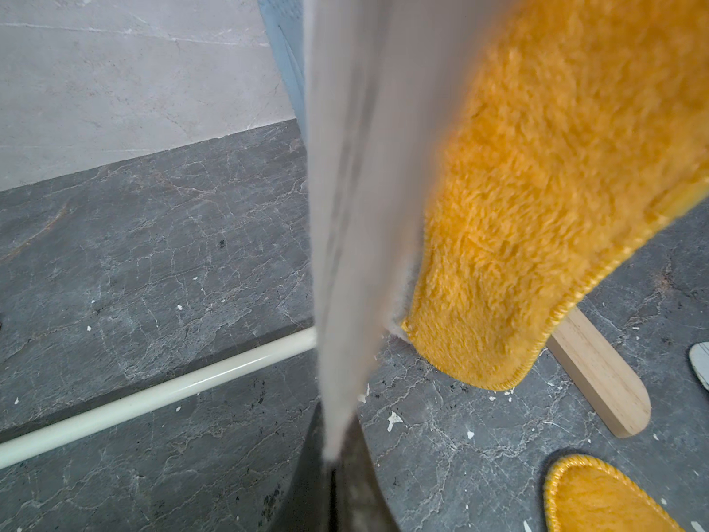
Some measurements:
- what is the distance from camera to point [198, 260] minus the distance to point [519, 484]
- 8.6 centimetres
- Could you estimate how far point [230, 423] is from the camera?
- 19.0 centimetres
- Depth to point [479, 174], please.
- 7.8 centimetres
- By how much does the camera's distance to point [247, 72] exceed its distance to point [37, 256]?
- 8.1 centimetres
